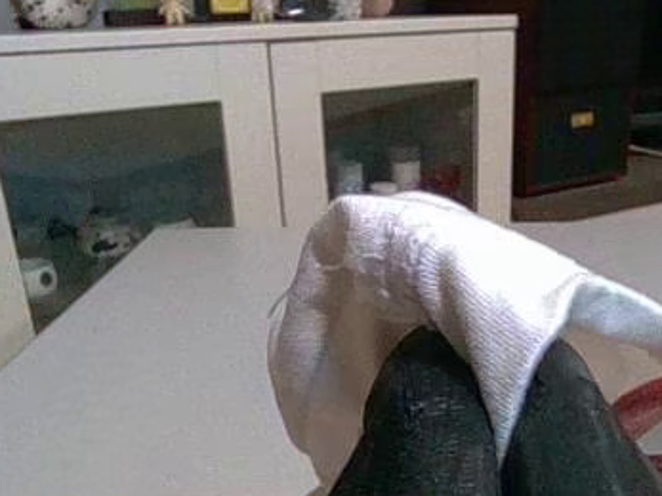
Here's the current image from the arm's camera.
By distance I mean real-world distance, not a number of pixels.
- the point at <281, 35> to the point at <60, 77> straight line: 25 centimetres.
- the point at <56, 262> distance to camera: 93 centimetres.
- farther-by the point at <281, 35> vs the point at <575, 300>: 85 centimetres.
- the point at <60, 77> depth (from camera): 86 centimetres.
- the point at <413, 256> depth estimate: 8 centimetres.
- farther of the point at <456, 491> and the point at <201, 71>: The point at <201, 71>.
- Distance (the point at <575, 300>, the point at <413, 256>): 2 centimetres.
